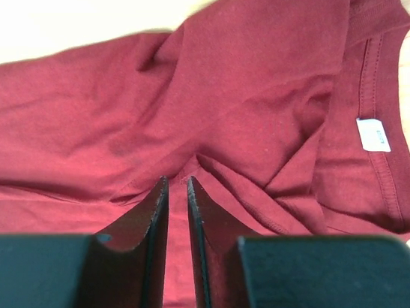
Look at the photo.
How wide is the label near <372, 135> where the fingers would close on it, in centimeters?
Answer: 1.8 cm
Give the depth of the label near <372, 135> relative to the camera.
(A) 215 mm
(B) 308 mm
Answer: A
